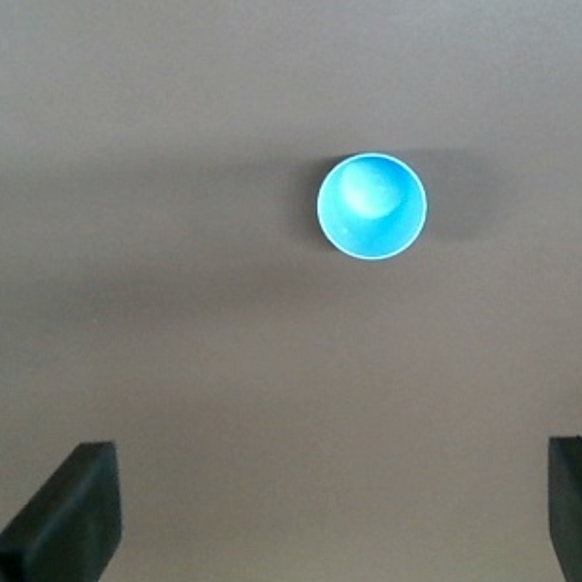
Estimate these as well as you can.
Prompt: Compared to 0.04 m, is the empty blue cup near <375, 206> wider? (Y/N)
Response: Y

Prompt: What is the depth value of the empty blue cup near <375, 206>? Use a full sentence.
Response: The empty blue cup near <375, 206> sits 0.597 m from the camera.

